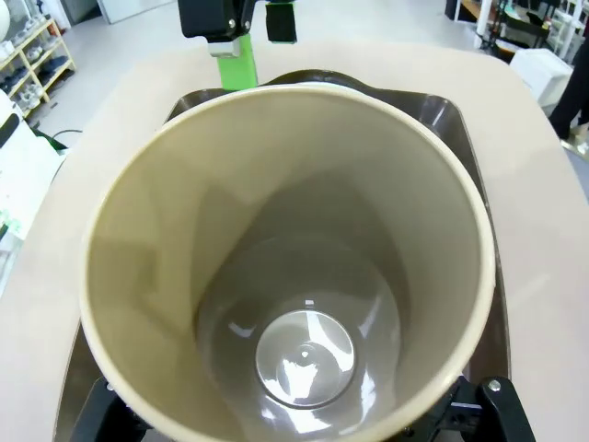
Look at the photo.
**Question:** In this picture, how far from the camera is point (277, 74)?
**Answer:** About 36.4 cm.

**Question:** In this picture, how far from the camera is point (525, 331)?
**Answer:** About 19.0 cm.

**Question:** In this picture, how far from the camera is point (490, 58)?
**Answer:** About 38.0 cm.

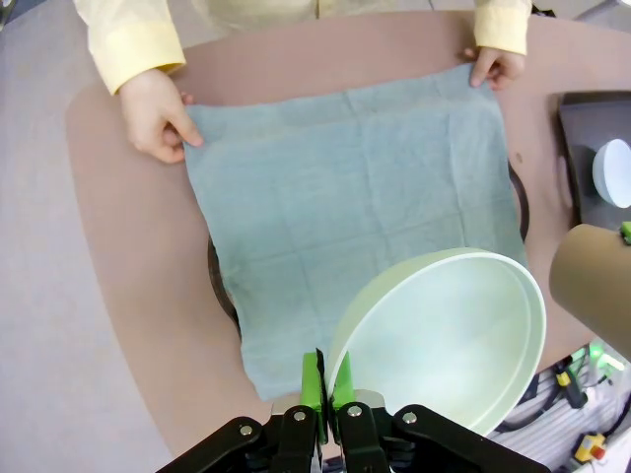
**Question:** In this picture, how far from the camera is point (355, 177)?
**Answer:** About 42.3 cm.

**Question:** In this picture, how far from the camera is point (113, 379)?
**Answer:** About 116.3 cm.

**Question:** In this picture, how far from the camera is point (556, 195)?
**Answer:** About 49.2 cm.

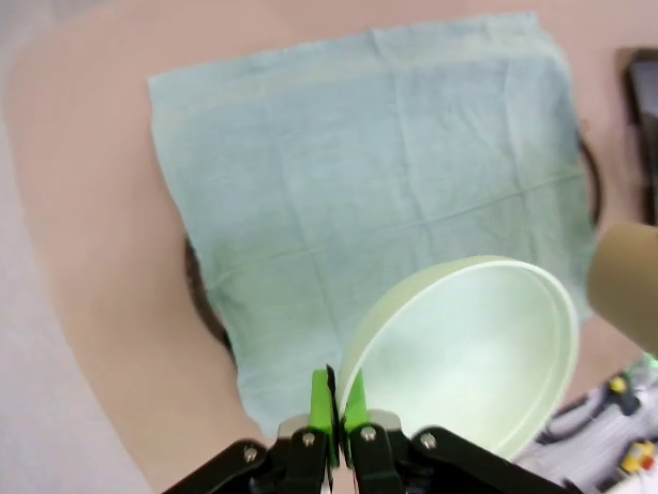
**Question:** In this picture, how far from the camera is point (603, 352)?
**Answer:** About 44.8 cm.

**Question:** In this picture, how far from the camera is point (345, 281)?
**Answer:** About 33.3 cm.

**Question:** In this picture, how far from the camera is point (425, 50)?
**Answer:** About 32.6 cm.

